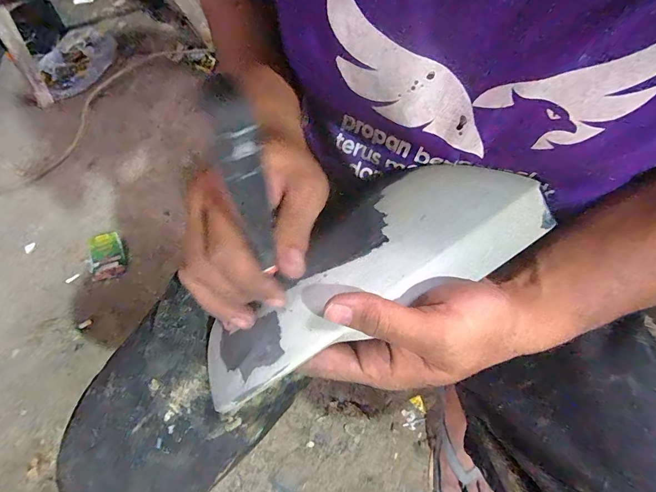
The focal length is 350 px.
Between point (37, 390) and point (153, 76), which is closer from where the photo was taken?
point (37, 390)

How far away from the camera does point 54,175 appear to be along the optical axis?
2.685 ft

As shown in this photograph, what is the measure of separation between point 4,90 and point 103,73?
22.9 centimetres

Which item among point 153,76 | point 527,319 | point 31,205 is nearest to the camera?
point 527,319

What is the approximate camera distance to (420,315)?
19.2 centimetres

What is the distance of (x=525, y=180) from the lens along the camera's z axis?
258 millimetres

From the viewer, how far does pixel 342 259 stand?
9.16 inches

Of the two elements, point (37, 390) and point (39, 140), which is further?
point (39, 140)

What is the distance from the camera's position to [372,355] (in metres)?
0.21

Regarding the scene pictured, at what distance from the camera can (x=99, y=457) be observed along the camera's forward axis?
22.8cm

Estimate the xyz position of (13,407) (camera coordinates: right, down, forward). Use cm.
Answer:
(-57.9, 29.9, 65.0)

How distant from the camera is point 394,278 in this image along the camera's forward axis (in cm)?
21.9

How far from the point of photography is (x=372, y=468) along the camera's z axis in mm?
632

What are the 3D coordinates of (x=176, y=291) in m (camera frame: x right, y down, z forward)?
(-0.127, 0.038, 0.297)

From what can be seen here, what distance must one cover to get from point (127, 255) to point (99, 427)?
0.59m

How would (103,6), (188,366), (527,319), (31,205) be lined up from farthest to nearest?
(103,6)
(31,205)
(188,366)
(527,319)

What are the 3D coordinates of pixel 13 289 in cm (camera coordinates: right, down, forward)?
(-64.6, 9.0, 72.4)

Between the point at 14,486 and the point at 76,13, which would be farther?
the point at 76,13

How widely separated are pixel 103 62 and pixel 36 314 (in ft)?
2.09

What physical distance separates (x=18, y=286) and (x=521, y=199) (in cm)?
91.7

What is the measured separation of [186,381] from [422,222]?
0.20 m

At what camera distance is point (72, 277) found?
0.74 meters

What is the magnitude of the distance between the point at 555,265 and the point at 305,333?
7.05 inches
